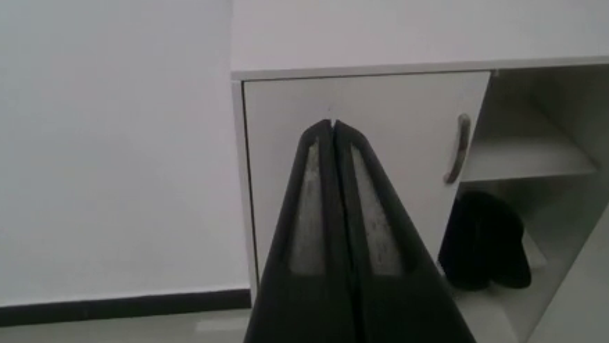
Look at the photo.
Question: Who's farther from the camera here, the surface at (75, 131) or the surface at (329, 18)?
Answer: The surface at (75, 131), I'd say.

Question: Give the depth of the surface at (95, 104) relative to the camera. I need it in cm.
Answer: Approximately 66.4 cm.

Question: Depth estimate for the surface at (206, 181), please. I need it in cm.
Answer: Estimated at 78.1 cm.

Question: Tell me the distance between the camera and the surface at (90, 164). I need it in cm.
Answer: Maybe 73.1 cm.

